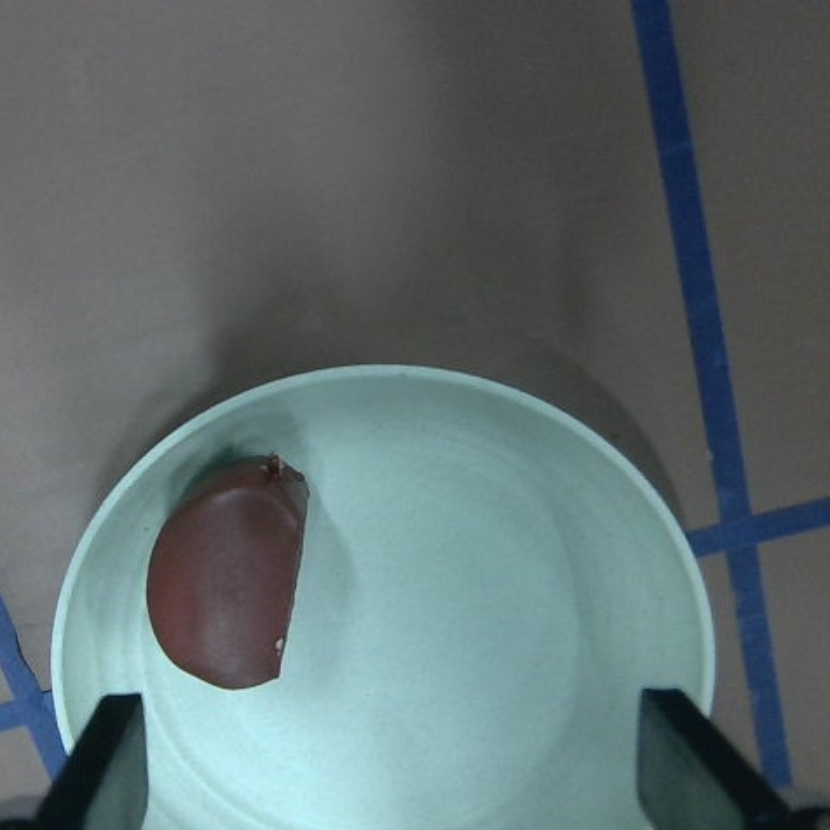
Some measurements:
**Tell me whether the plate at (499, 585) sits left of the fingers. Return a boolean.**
False

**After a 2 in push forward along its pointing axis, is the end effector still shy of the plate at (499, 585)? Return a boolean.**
True

